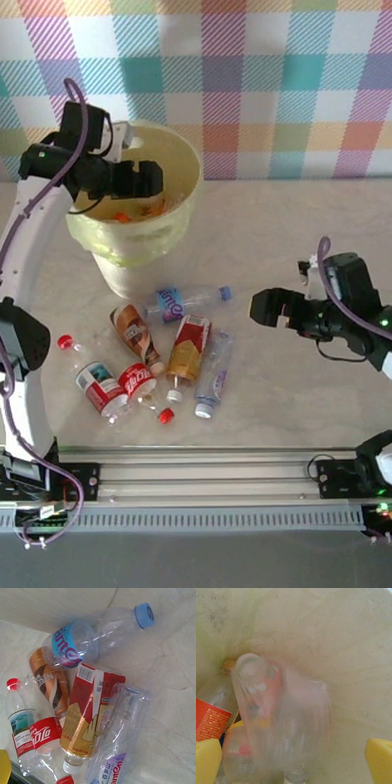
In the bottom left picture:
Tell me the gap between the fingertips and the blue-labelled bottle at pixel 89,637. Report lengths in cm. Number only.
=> 22.2
